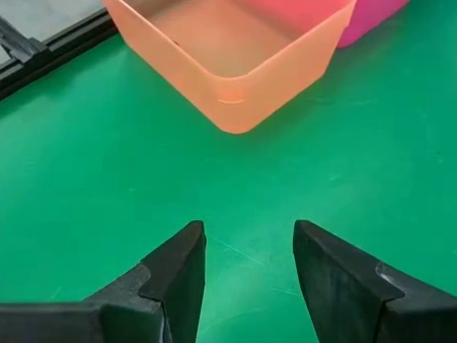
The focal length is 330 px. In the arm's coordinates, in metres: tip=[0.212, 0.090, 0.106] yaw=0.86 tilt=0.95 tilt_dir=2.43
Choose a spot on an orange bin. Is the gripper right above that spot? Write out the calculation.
Orange bin: at (236, 44)
Spot straight below the gripper: (238, 312)
Error right in the picture ≈ 0.006 m
Error up in the picture ≈ 0.236 m
Picture right, in the arm's axes = (cos(yaw), sin(yaw)) = (cos(0.86), sin(0.86)) = (0.652, 0.758)
Picture up, in the arm's axes = (-sin(yaw), cos(yaw)) = (-0.758, 0.652)
Move = error right × picture right + error up × picture up = 0.006 × (0.652, 0.758) + 0.236 × (-0.758, 0.652) = (-0.175, 0.158) m
Target = tip + move = (0.212, 0.090) + (-0.175, 0.158) = (0.037, 0.248) m
Length of the move = √((-0.175)² + 0.158²) = 0.236 m
Lined up (within 0.02 m)? 0.236 ≥ 0.02, so no
